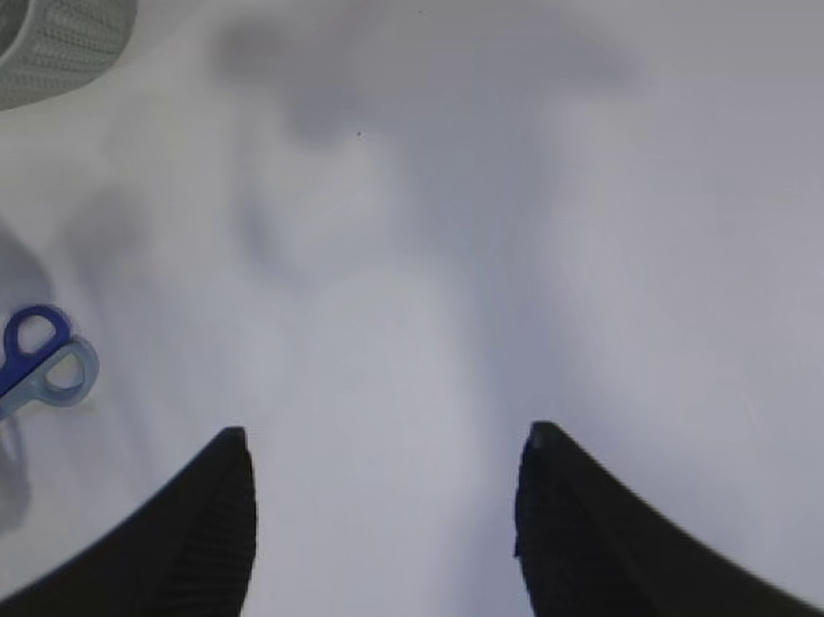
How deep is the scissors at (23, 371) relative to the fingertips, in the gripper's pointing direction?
About 19.1 centimeters
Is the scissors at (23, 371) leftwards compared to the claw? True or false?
True
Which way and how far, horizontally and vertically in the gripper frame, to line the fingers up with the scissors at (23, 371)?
Left: 17.1 centimeters / down: 9.3 centimeters
